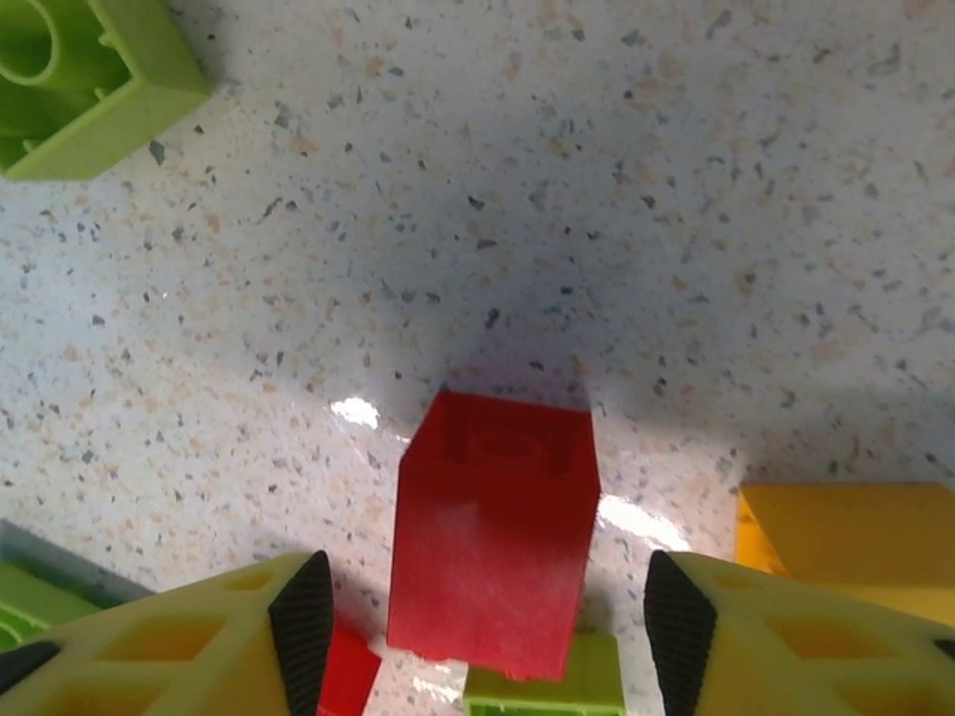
<question>Would rotating the camera to the left push the yellow brick at pixel (842, 552) further from the centre of view?</question>
<answer>Yes.</answer>
<question>If this shot were printed on clear film and looked at from the front, would the yellow brick at pixel (842, 552) appear on the right or left of the small red brick at pixel (493, 545)?</question>
<answer>Right.</answer>
